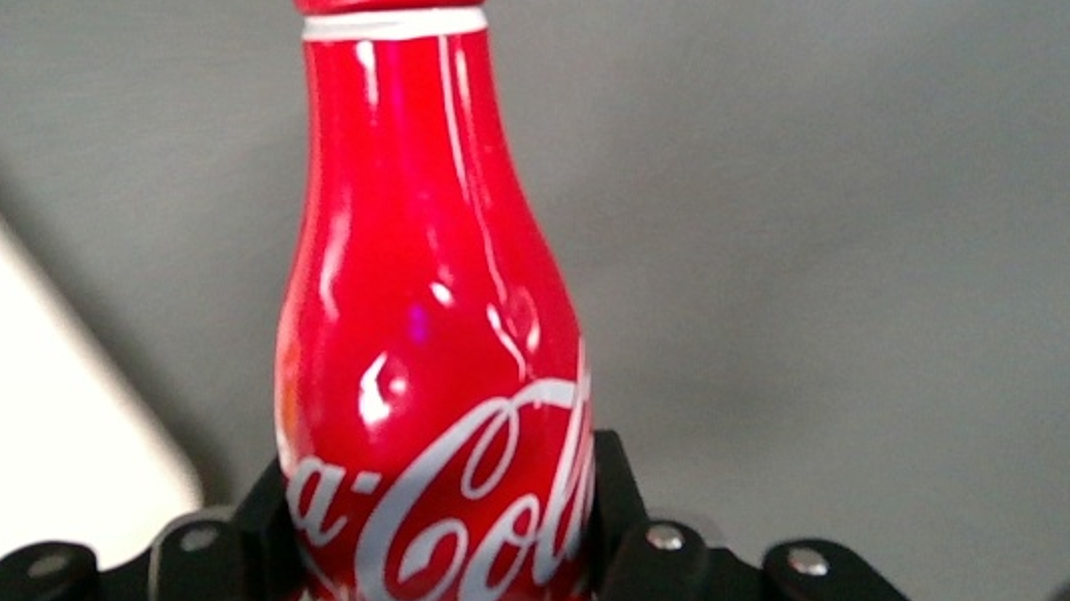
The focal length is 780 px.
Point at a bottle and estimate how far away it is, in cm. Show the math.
Position in the image: (433, 401)
Opposite edges: (290, 278), (555, 268)
Span in pixels = √((555 − 290)² + (278 − 268)²) = 265 px
Actual span ≈ 4.1 cm
Depth = focal length × actual span ÷ span in pixels = 780 × 4.1 ÷ 265 = 12.1 cm
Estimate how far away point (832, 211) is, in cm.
24.6
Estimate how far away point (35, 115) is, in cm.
23.3
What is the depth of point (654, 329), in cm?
25.2
